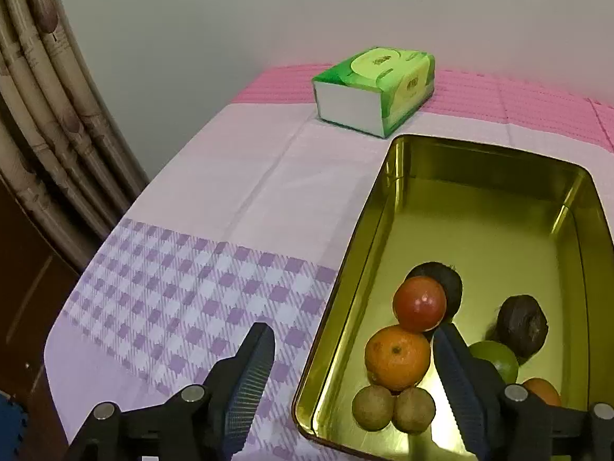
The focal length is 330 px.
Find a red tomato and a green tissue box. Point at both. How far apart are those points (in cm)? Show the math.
Red tomato: at (421, 298), depth ≈ 16.9 cm
Green tissue box: at (368, 93), depth ≈ 31.1 cm
Gap across the image ≈ 18.7 cm
Depth gap = 31.1 − 16.9 = 14.2 cm
Total distance = √(gap across the image² + depth gap²) = √(18.7² + 14.2²) = 23.5 cm
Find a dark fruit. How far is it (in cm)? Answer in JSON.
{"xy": [447, 277], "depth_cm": 19.1}
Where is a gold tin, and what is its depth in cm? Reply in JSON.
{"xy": [517, 222], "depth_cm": 25.0}
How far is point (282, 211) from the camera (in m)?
0.29
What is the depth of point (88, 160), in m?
0.74
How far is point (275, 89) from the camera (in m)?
0.47
